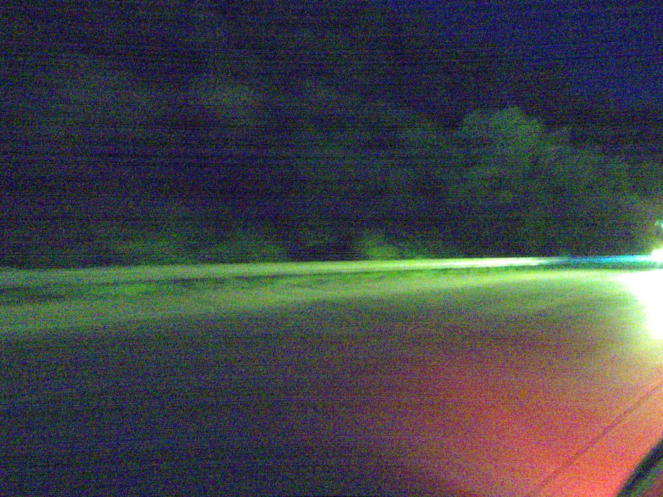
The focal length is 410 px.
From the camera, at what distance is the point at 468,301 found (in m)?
10.7

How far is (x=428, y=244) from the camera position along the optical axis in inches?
905

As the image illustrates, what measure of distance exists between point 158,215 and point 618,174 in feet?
199

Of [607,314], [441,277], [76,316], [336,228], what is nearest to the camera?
[76,316]

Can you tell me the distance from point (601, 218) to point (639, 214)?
7368 millimetres

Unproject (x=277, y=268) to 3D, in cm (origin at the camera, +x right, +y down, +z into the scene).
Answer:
(-188, 68, 1440)

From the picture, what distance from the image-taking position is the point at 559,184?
3802 centimetres

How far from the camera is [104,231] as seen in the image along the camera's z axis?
1289 cm

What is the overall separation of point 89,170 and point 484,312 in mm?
13878

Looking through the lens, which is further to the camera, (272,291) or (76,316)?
(272,291)

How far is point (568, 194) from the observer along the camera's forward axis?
119 feet

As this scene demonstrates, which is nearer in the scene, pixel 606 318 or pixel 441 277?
pixel 606 318

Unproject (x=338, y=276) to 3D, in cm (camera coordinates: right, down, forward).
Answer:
(33, 117, 1815)

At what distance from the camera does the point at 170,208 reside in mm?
14403

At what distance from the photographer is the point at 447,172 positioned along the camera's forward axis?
1035 inches

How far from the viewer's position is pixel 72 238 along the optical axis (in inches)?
484

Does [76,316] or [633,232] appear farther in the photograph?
[633,232]

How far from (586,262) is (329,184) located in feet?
73.5

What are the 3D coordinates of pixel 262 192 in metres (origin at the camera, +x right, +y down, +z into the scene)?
(-3.34, -2.58, 19.79)

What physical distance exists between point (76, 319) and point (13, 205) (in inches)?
239

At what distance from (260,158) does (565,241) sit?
2876cm

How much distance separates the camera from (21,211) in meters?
11.5

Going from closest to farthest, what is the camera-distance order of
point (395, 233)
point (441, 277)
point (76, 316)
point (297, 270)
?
point (76, 316)
point (297, 270)
point (441, 277)
point (395, 233)
